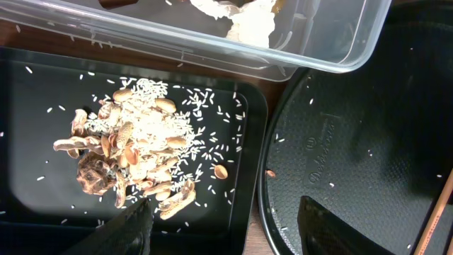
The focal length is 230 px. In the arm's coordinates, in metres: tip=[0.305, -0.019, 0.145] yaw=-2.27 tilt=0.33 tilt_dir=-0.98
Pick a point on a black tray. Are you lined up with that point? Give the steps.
Black tray: at (37, 202)
Where the gripper would land: (212, 140)
Gap right in the picture ≈ -0.180 m
Gap up in the picture ≈ -0.064 m
Picture right, in the arm's axes = (cos(yaw), sin(yaw)) = (cos(-2.27), sin(-2.27)) = (-0.644, -0.765)
Picture up, in the arm's axes = (-sin(yaw), cos(yaw)) = (0.765, -0.644)
Move = gap right × picture right + gap up × picture up = -0.180 × (-0.644, -0.765) + (-0.064) × (0.765, -0.644) = (0.067, 0.179) m
Target = tip + move = (0.305, -0.019) + (0.067, 0.179) = (0.372, 0.160) m
Length of the move = √(0.067² + 0.179²) = 0.191 m
Lined up (within 0.02 m)? 0.191 ≥ 0.02, so no
